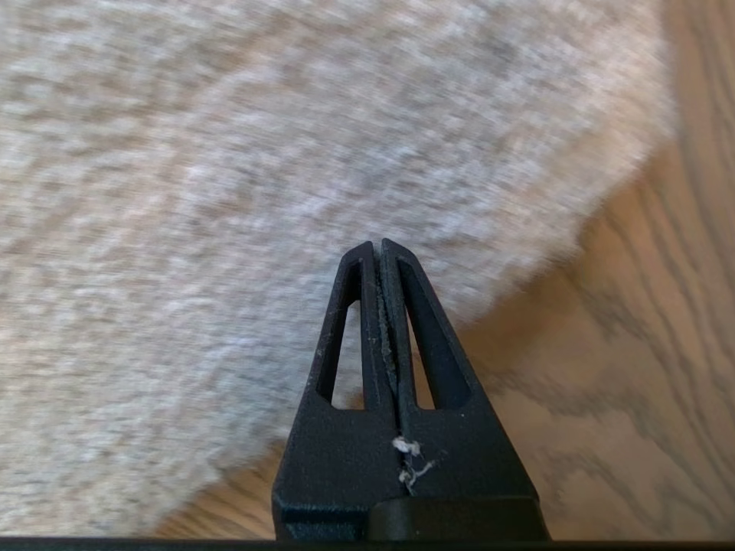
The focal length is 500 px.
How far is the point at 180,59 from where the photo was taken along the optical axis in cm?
10.3

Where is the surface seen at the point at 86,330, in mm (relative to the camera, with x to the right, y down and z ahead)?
(-70, 14, 118)

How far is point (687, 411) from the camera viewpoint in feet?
0.88

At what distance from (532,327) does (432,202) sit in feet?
0.30

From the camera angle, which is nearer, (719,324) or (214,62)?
(214,62)

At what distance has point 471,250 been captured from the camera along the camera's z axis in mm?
140

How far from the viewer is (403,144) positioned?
12.4cm

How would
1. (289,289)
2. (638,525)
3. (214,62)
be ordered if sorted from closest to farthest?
(214,62) → (289,289) → (638,525)

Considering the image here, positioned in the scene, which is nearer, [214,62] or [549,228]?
[214,62]

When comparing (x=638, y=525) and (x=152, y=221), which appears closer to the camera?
(x=152, y=221)

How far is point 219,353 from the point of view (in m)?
0.13

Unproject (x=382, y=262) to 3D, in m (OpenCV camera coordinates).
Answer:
(0.003, -0.003, 0.115)

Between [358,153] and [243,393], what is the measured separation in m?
0.07

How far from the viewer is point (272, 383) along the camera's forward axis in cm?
13.7

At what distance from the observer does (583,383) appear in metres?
0.23

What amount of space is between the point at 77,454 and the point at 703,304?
0.839 feet

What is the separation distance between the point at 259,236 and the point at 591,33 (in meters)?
0.10

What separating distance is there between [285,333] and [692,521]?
1.104ft

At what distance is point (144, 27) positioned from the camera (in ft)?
0.33

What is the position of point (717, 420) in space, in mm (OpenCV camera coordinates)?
(192, 80, 284)

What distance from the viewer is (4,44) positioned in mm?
92

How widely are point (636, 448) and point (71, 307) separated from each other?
0.27m

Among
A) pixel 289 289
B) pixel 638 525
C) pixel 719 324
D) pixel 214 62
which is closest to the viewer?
pixel 214 62
